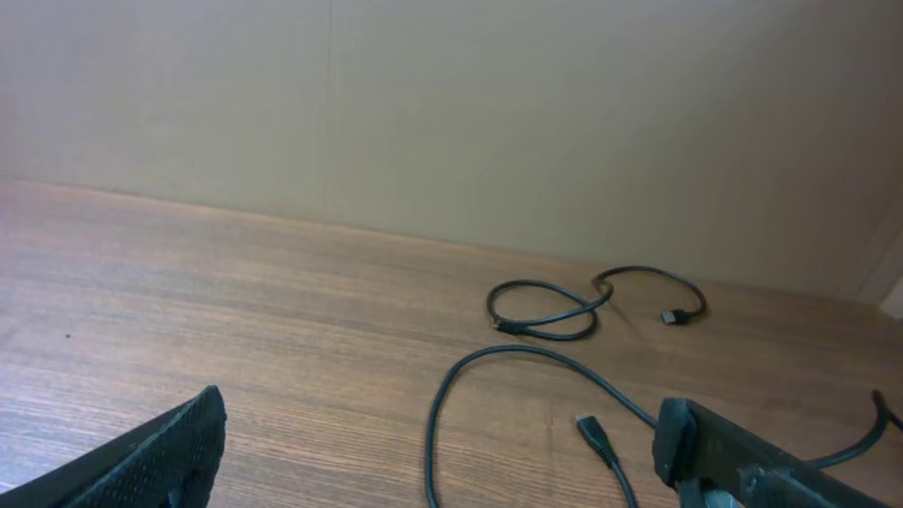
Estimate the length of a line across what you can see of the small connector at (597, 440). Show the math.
Physical span ≈ 3.9 cm
Opposite edges: (582, 417), (613, 464)
Span in pixels = sqrt((613 - 582)^2 + (464 - 417)^2) = 56 px
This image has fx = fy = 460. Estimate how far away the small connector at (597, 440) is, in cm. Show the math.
Distance = focal length * physical span / span in pixels = 460 * 3.9 / 56 = 32.0 cm
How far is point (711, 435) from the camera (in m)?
0.079
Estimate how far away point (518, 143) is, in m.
0.580
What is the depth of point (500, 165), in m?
0.593
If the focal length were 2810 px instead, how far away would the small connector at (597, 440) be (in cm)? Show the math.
Distance = focal length * physical span / span in pixels = 2810 * 3.9 / 56 = 195.7 cm
